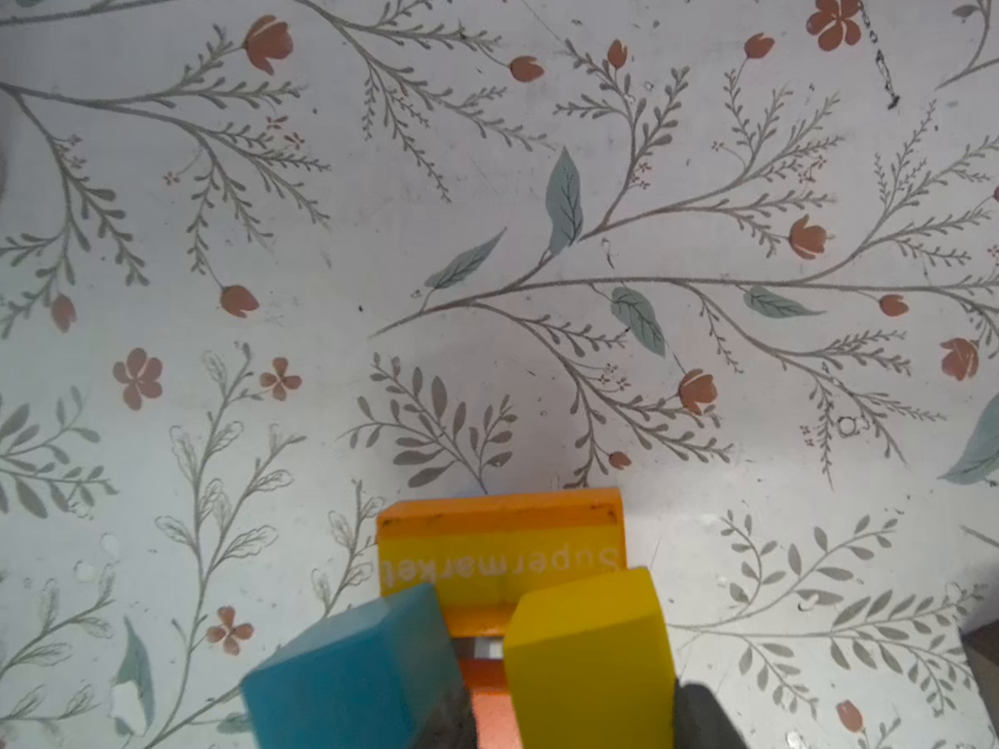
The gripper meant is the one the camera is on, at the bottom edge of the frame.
The estimated depth of the small yellow block at pixel <591, 676> from the camera is ten centimetres.
The lateral offset of the teal block at pixel <345, 693> from the gripper fingertips is four centimetres left.
